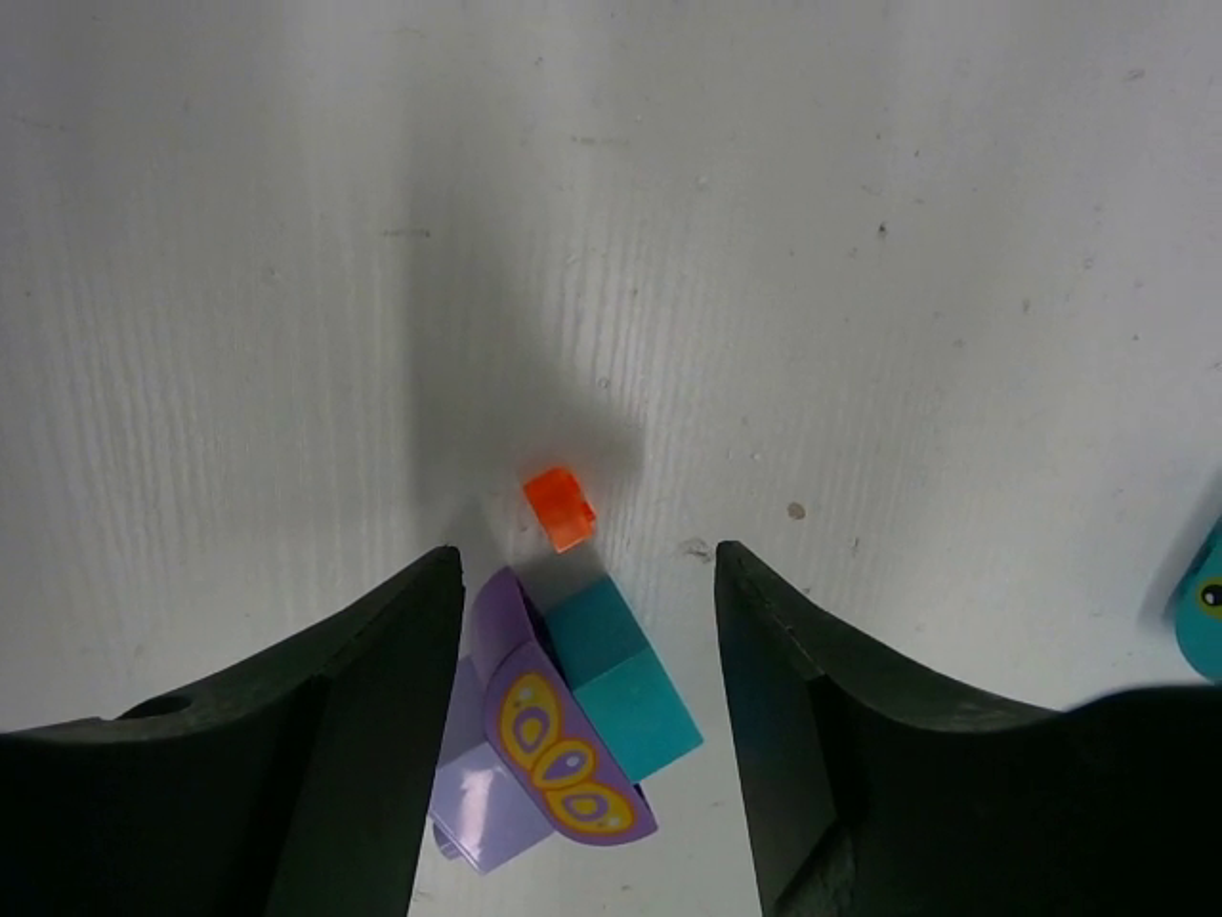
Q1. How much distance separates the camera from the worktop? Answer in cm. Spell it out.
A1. seventeen centimetres

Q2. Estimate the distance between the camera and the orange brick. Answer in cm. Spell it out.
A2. seventeen centimetres

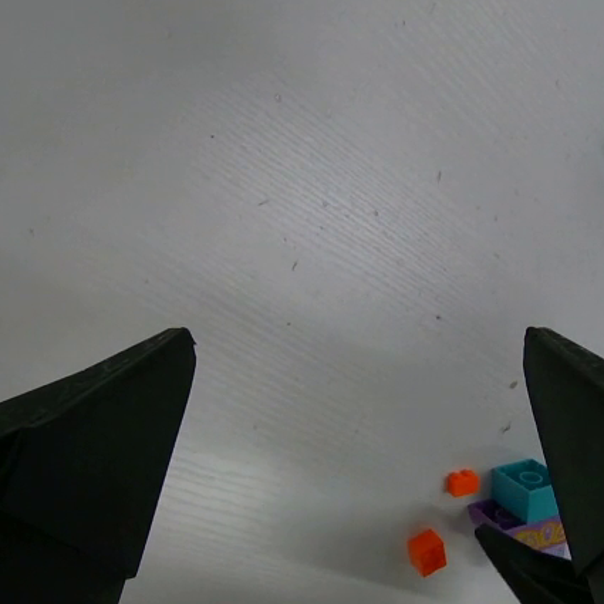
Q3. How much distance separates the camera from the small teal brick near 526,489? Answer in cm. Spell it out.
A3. thirty centimetres

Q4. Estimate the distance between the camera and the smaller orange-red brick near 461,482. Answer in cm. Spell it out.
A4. thirty-one centimetres

